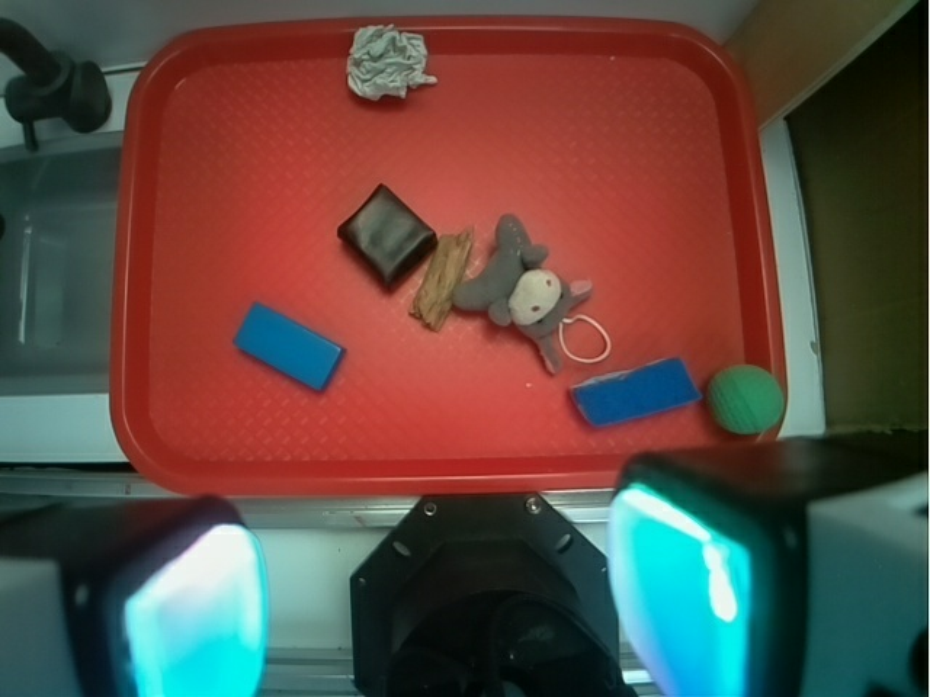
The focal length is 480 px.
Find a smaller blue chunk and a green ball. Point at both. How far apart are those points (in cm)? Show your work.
Smaller blue chunk: at (635, 391), depth ≈ 27.4 cm
Green ball: at (746, 397), depth ≈ 25.8 cm
Gap in the image plane ≈ 5.7 cm
Depth gap = 27.4 − 25.8 = 1.6 cm
Total distance = √(gap in the image plane² + depth gap²) = √(5.7² + 1.6²) = 5.9 cm
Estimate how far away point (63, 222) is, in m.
0.30
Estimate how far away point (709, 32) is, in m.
0.29
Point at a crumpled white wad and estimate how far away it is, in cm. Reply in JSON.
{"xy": [388, 64], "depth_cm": 28.9}
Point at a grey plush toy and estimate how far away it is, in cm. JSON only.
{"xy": [523, 289], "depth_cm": 27.1}
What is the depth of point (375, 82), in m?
0.29
